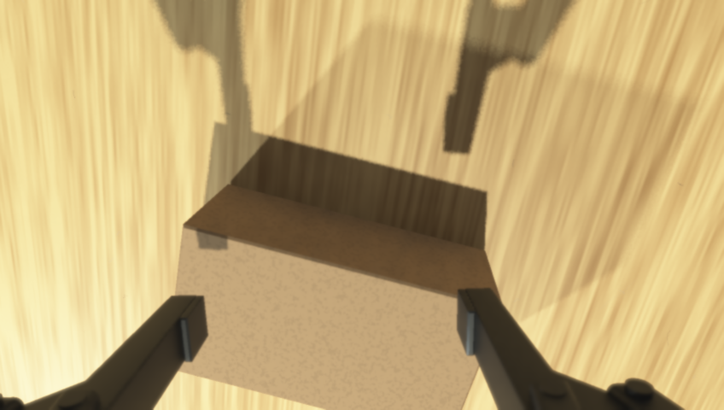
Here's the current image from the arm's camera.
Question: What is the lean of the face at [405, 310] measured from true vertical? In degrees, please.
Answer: ~90 deg

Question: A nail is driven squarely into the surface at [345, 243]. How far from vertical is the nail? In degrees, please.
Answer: ~90 deg

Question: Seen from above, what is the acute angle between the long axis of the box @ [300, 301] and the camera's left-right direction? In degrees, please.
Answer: ~13 deg

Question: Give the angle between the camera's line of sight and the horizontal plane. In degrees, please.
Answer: ~69 deg

